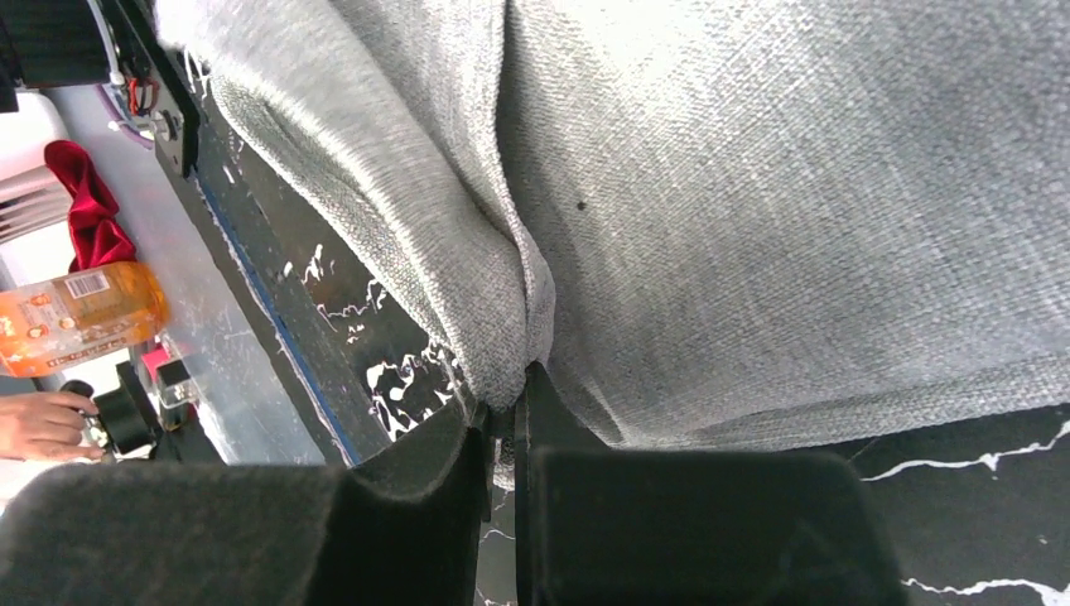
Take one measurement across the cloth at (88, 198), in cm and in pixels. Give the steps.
True span: about 14.1 cm
Edges: (76, 144), (104, 264)
Apparent span = sqrt((104 - 76)^2 + (264 - 144)^2) = 123 px
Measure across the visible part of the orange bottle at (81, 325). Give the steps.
True span: about 9.2 cm
Edges: (68, 276), (90, 359)
Apparent span = sqrt((90 - 68)^2 + (359 - 276)^2) = 86 px
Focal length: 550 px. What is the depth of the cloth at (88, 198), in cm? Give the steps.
Depth = focal length * true span / apparent span = 550 * 14.1 / 123 = 63.0 cm
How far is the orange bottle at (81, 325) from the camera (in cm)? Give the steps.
Depth = focal length * true span / apparent span = 550 * 9.2 / 86 = 58.8 cm
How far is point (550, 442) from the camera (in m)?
0.09
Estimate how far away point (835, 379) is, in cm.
10.2
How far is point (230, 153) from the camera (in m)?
0.31
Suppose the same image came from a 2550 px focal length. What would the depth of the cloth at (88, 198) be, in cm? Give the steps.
Depth = focal length * true span / apparent span = 2550 * 14.1 / 123 = 292.3 cm
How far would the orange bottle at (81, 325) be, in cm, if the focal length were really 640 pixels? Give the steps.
Depth = focal length * true span / apparent span = 640 * 9.2 / 86 = 68.5 cm
